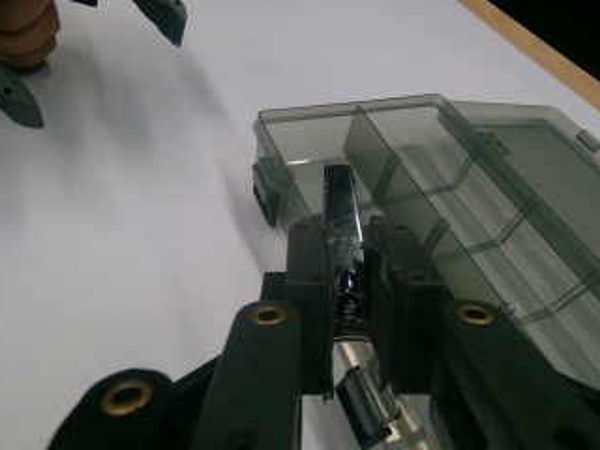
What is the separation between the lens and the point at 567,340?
0.684 feet

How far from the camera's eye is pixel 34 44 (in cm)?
26.5

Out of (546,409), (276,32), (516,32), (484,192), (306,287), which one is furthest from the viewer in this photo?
(516,32)

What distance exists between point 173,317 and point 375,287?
129 mm

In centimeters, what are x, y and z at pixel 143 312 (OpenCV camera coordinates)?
(-7.2, 4.0, 18.9)

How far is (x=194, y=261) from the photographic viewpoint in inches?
8.27

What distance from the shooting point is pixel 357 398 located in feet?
0.500

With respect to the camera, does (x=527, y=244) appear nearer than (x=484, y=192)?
Yes

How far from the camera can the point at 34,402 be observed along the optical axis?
0.526 ft

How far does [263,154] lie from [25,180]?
0.434 ft

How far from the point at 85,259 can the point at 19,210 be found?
49 millimetres

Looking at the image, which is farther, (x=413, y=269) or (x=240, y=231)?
(x=240, y=231)

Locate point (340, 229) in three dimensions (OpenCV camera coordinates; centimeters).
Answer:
(1.0, 0.1, 10.2)

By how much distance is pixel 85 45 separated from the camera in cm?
31.5

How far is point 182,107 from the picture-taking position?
0.286 metres

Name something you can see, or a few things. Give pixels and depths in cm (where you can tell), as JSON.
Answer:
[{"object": "open box", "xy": [514, 188], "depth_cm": 22.8}, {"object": "metal clip", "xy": [340, 212]}]

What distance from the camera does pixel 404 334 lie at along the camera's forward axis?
7.6cm

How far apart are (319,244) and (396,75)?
1.012 ft
